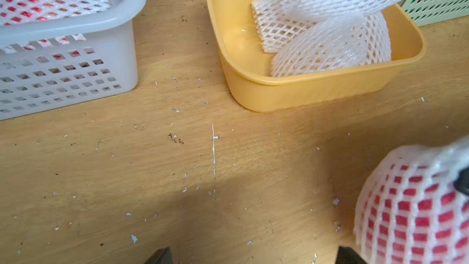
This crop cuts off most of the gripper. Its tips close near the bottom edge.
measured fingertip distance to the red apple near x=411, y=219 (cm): 9.8
